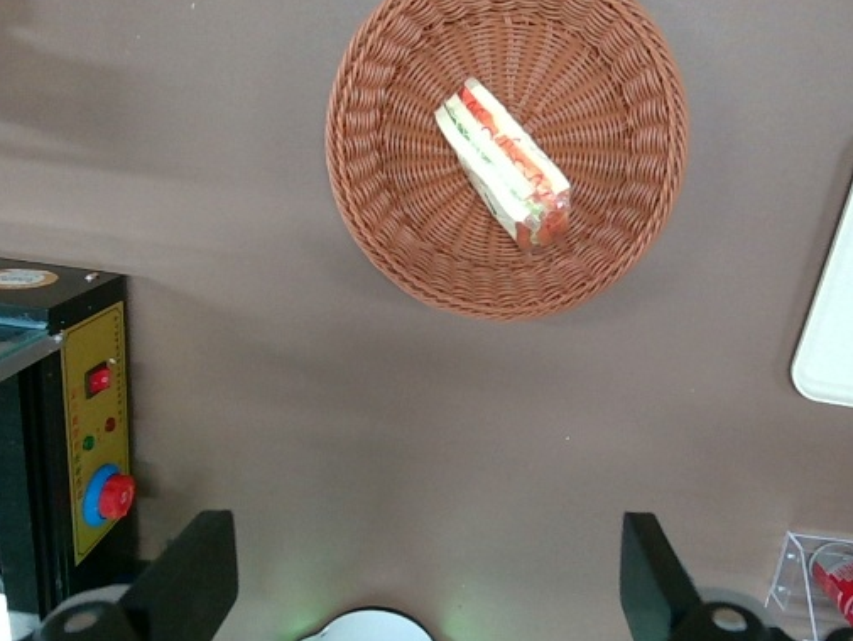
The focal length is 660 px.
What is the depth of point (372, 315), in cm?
63.3
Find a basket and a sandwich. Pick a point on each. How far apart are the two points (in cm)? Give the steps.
Basket: pixel (396, 220), depth ≈ 58.4 cm
Sandwich: pixel (505, 164), depth ≈ 48.7 cm
Difference across the image ≈ 9.8 cm
Depth difference = 58.4 − 48.7 = 9.7 cm
Distance = √(difference across the image² + depth difference²) = √(9.8² + 9.7²) = 13.8 cm
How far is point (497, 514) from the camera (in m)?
0.697
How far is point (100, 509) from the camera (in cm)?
60.2
